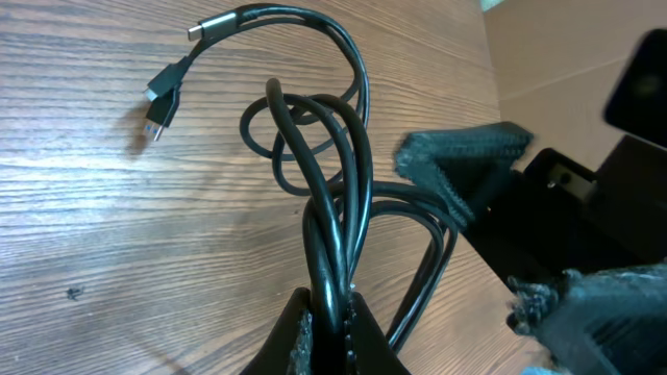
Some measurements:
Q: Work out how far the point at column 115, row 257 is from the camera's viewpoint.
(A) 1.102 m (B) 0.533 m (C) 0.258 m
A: C
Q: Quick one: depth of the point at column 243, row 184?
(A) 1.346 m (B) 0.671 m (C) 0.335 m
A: C
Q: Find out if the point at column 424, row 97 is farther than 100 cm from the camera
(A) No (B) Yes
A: A
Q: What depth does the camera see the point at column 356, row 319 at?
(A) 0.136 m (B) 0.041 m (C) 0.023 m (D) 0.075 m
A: D
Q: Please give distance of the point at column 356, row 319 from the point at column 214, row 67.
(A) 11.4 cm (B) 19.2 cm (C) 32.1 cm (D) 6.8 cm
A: C
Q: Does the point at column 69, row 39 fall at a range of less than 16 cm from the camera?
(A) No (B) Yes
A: A
